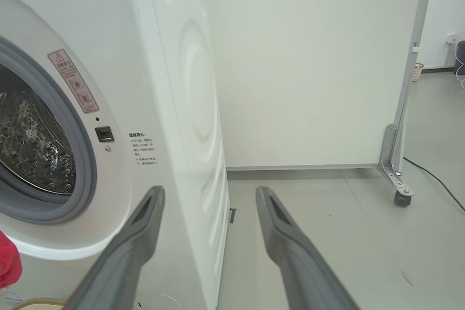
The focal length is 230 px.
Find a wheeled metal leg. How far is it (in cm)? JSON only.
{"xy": [404, 194], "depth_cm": 71.2}
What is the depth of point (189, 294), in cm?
43.2
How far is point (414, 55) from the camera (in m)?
0.64
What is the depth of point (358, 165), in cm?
86.3
